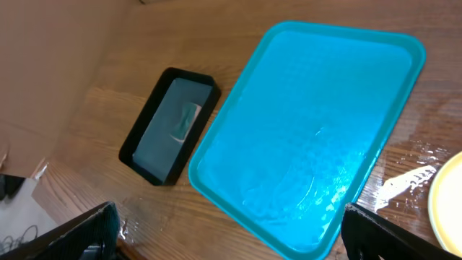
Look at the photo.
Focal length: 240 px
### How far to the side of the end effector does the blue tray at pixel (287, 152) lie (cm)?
Probably 10.3 cm right.

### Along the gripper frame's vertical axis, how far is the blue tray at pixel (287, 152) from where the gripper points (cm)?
It's 14.1 cm down.

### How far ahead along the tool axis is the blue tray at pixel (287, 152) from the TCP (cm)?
Roughly 29.2 cm.

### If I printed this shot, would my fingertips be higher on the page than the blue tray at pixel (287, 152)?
No.

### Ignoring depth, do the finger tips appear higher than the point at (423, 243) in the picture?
Yes.

